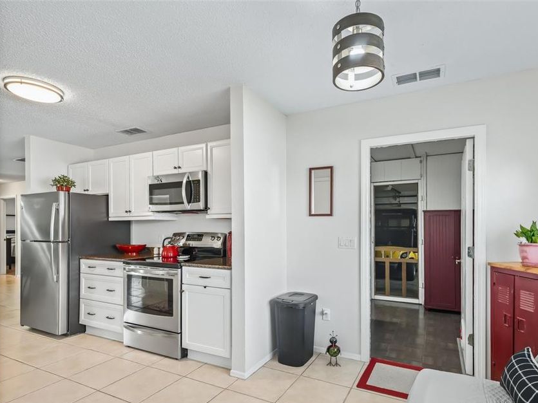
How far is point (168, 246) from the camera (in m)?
3.451
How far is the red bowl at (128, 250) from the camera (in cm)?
408.2
